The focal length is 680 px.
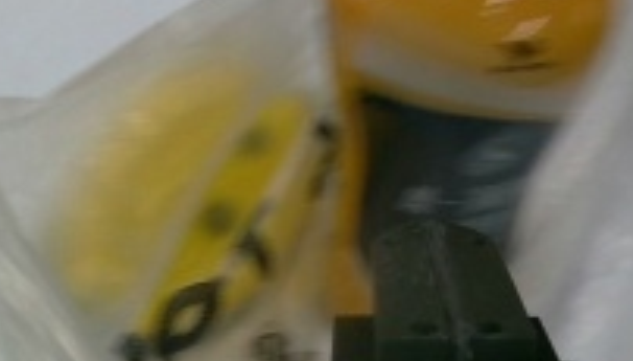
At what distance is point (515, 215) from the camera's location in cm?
16.7

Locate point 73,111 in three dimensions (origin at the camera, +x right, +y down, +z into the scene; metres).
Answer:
(-0.098, -0.027, 0.286)

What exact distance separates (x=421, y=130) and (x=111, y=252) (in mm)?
144

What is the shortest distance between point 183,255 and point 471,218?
0.115 meters

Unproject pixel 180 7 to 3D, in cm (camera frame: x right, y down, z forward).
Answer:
(-6.4, -8.1, 33.5)

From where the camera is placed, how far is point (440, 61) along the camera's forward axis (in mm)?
127

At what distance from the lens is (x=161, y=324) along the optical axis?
8.70 inches

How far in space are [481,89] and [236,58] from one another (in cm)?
19.5

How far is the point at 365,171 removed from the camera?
0.159 m

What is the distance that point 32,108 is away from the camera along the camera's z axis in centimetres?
28.8

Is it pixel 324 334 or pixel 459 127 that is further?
pixel 324 334

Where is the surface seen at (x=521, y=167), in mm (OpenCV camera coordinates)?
(46, -3, 149)

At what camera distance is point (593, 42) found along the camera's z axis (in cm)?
13.1

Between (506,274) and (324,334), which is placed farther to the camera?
(324,334)

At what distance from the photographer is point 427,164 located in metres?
0.146

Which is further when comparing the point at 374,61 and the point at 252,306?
the point at 252,306

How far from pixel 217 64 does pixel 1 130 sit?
0.298 ft

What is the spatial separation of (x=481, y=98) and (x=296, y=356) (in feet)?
0.392

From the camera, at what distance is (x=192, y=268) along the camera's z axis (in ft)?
0.765

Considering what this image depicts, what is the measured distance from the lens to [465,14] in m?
0.123

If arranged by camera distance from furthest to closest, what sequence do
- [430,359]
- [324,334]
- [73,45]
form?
[73,45]
[324,334]
[430,359]

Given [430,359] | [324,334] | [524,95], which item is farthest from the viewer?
[324,334]

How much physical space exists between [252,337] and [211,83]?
0.123 metres
